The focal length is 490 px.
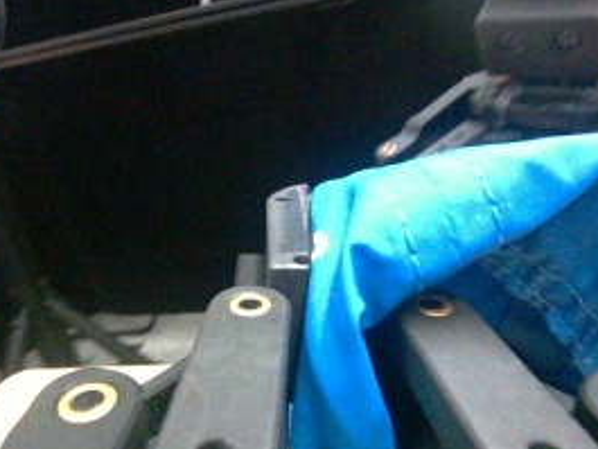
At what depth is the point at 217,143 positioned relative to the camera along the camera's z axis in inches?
47.23

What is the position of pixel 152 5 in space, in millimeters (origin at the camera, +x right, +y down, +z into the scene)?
(-357, -533, 1156)

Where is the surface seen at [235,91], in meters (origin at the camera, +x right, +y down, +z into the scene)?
(-0.149, -0.311, 1.131)

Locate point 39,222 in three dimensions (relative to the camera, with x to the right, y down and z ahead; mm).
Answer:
(-775, -6, 1412)

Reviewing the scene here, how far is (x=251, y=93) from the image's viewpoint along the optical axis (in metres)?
1.12

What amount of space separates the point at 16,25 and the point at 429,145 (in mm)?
1405

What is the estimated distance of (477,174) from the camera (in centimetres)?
7.8

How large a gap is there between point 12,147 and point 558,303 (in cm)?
152.9

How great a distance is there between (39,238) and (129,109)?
1.751 ft

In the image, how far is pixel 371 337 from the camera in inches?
3.26

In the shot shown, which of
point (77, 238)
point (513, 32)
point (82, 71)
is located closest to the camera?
point (513, 32)

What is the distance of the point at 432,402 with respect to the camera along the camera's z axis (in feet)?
0.21

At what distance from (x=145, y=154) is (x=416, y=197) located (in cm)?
126.8

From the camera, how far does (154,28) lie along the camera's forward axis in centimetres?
98.5

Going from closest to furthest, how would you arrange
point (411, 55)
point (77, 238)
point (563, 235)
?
point (563, 235), point (411, 55), point (77, 238)

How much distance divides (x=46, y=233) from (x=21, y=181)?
6.63 inches

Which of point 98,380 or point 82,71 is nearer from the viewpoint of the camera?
point 98,380

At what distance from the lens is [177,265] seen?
1.39 metres

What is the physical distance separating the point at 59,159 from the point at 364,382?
1.43 metres

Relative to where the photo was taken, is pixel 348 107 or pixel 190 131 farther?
pixel 190 131

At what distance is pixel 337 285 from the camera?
0.245 feet

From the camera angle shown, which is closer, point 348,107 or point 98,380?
point 98,380

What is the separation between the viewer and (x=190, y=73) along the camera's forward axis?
1139 mm
